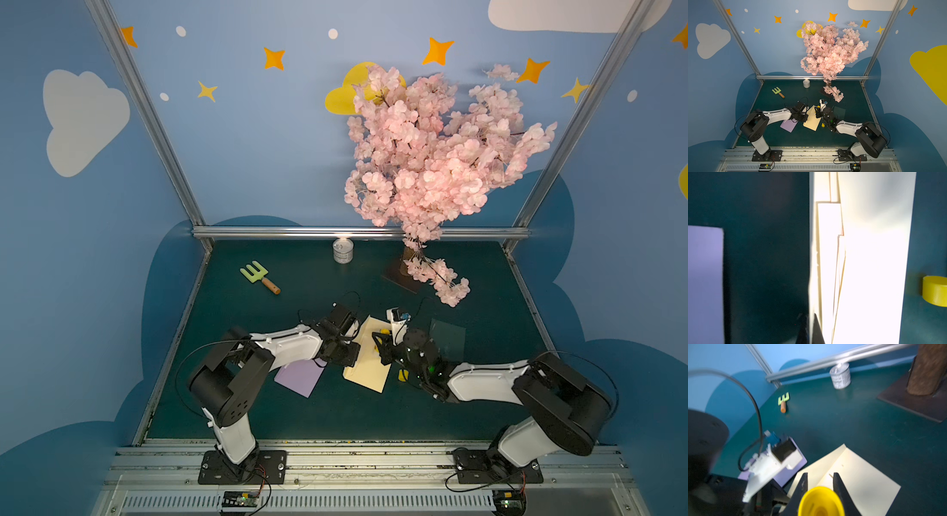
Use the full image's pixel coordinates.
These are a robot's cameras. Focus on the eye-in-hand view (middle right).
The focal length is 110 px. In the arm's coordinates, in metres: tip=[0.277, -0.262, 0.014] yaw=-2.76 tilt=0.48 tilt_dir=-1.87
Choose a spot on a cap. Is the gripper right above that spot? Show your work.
Cap: pixel (939, 291)
Where the gripper would land: (809, 312)
Gap right in the picture ≈ 0.142 m
Gap up in the picture ≈ 0.004 m
Picture right, in the arm's axes = (cos(yaw), sin(yaw)) = (cos(-2.76), sin(-2.76)) = (-0.928, -0.372)
Picture up, in the arm's axes = (-sin(yaw), cos(yaw)) = (0.372, -0.928)
Move = gap right × picture right + gap up × picture up = 0.142 × (-0.928, -0.372) + 0.004 × (0.372, -0.928) = (-0.130, -0.057) m
New position = tip + move = (0.277, -0.262) + (-0.130, -0.057) = (0.147, -0.319) m
Distance to move = √((-0.130)² + (-0.057)²) = 0.142 m
Lined up (within 0.02 m)? 0.142 ≥ 0.02, so no
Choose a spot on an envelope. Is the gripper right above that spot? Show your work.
Envelope: pixel (869, 264)
Where the gripper would land: (809, 312)
Gap right in the picture ≈ 0.059 m
Gap up in the picture ≈ 0.036 m
Picture right, in the arm's axes = (cos(yaw), sin(yaw)) = (cos(-2.76), sin(-2.76)) = (-0.928, -0.372)
Picture up, in the arm's axes = (-sin(yaw), cos(yaw)) = (0.372, -0.928)
Move = gap right × picture right + gap up × picture up = 0.059 × (-0.928, -0.372) + 0.036 × (0.372, -0.928) = (-0.041, -0.055) m
New position = tip + move = (0.277, -0.262) + (-0.041, -0.055) = (0.236, -0.317) m
Distance to move = √((-0.041)² + (-0.055)²) = 0.069 m
Lined up (within 0.02 m)? 0.069 ≥ 0.02, so no
